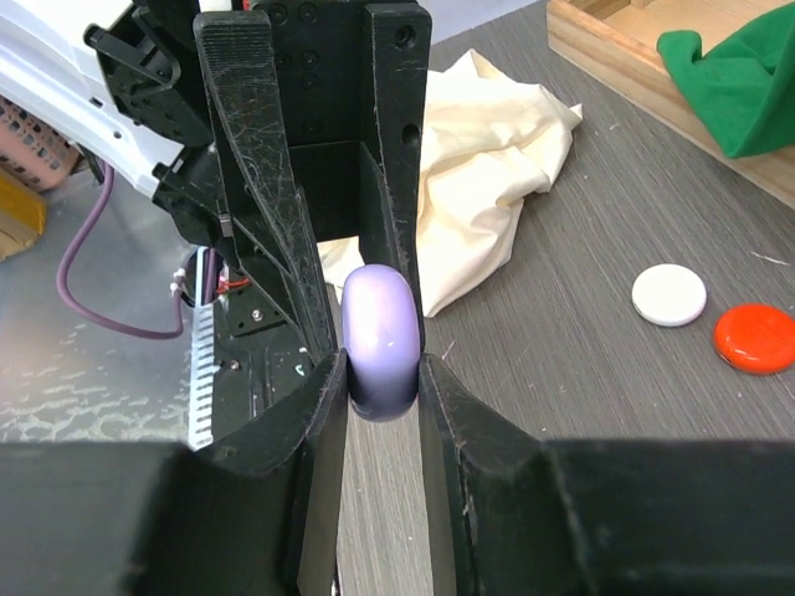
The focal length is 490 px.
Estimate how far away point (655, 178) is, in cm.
42.6
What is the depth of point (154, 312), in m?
0.541
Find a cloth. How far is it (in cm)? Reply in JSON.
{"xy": [498, 130], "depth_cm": 43.9}
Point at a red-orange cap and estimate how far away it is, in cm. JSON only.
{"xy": [754, 334], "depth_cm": 32.3}
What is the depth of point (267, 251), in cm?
19.0
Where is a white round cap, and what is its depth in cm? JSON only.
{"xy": [668, 294], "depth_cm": 35.7}
